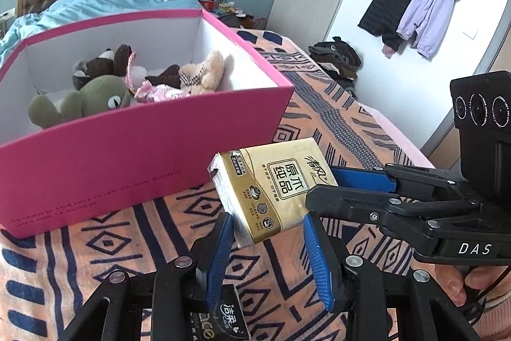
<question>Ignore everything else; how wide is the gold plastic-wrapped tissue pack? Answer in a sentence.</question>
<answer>The breadth of the gold plastic-wrapped tissue pack is about 4.9 cm.</answer>
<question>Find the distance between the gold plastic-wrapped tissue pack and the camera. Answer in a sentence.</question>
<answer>The gold plastic-wrapped tissue pack appears at a camera distance of 12.2 cm.</answer>
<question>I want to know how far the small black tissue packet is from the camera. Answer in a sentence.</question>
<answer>The camera is separated from the small black tissue packet by 12.1 cm.</answer>
